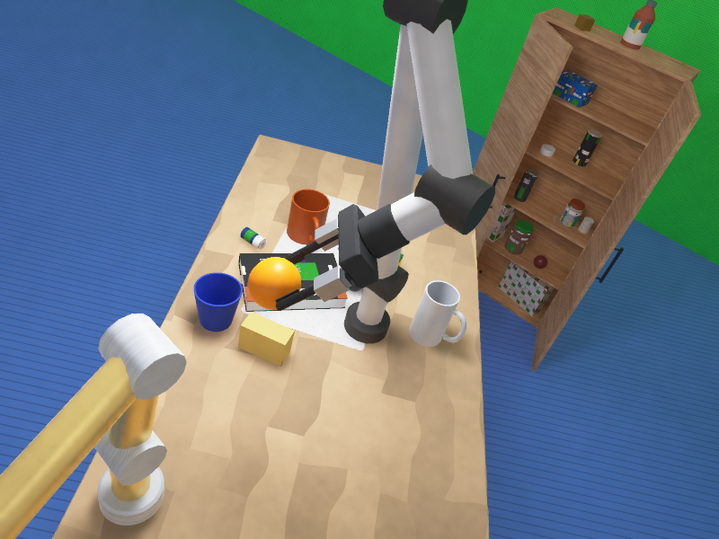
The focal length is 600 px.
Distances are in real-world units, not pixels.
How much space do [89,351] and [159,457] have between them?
143.8 cm

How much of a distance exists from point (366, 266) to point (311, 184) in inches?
31.72

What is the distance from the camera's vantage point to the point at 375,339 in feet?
3.648

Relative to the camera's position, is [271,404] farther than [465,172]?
Yes

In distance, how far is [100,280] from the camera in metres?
2.258

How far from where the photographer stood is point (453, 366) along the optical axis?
1127mm

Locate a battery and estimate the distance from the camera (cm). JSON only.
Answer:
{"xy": [252, 238], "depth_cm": 123.8}

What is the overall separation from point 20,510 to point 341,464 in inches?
18.84

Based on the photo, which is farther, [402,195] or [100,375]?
[402,195]

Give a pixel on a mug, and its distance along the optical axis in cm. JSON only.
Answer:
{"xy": [436, 314], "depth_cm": 109.2}

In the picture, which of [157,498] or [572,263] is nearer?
[157,498]

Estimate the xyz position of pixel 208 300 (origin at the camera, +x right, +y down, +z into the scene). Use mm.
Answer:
(-271, 56, 1087)

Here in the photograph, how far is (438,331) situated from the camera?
1.123 meters

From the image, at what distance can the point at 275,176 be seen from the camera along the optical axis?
1455 mm

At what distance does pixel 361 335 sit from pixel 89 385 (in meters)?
0.567

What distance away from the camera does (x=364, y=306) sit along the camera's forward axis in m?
1.087

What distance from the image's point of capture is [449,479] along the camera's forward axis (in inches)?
37.38

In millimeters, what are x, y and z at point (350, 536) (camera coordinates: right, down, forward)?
(-12, 376, 849)

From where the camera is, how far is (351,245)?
0.697 m

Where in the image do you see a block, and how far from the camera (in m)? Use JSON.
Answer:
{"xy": [265, 339], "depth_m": 1.011}
